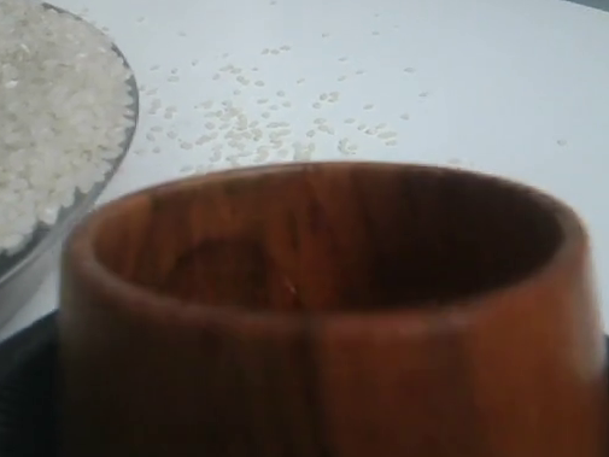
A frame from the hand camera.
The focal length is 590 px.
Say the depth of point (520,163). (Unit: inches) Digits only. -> 9.7
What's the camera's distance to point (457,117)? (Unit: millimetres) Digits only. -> 271
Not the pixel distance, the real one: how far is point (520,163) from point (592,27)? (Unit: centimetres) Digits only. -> 18.1
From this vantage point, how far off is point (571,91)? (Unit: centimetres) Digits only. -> 30.0
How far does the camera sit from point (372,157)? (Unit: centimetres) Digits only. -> 24.0
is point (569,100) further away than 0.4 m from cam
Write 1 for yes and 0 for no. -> 0
